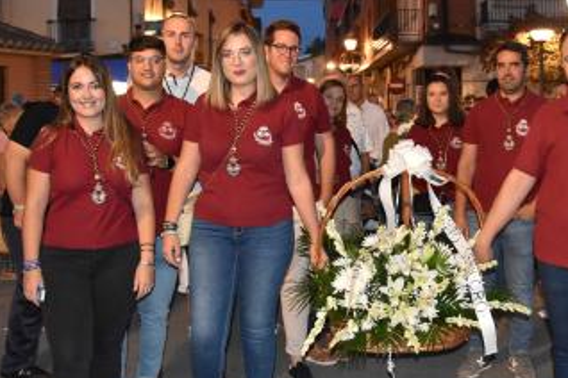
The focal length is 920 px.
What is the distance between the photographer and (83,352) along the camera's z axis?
424 centimetres

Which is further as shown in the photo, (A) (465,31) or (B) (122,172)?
(A) (465,31)

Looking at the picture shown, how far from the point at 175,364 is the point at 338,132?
218cm

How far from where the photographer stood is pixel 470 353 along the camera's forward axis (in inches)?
236

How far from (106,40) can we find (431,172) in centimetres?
2393

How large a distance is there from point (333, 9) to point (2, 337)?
60.6m

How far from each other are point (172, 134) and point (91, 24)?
23332 mm

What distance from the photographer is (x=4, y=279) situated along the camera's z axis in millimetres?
9430

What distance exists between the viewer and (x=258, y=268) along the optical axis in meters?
4.44

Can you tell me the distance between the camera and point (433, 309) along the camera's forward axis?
4095 millimetres

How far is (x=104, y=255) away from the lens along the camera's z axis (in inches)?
169

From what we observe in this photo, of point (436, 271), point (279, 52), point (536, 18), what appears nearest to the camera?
point (436, 271)

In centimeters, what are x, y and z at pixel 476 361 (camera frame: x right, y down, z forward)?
(124, 111, 587)

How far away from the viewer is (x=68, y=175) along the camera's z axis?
4.21m

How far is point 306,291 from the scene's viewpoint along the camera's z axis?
4489 millimetres

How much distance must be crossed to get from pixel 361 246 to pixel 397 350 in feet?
2.05

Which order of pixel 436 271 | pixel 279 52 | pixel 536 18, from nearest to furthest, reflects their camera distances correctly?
1. pixel 436 271
2. pixel 279 52
3. pixel 536 18

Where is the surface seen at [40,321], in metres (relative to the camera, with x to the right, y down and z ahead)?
(-1.54, 0.84, 5.96)

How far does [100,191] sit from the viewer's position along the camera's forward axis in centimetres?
426

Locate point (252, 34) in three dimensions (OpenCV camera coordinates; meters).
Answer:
(-0.15, -0.75, 4.46)

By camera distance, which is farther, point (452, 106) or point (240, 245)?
point (452, 106)

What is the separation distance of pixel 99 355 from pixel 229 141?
1.20 m

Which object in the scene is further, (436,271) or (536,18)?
(536,18)
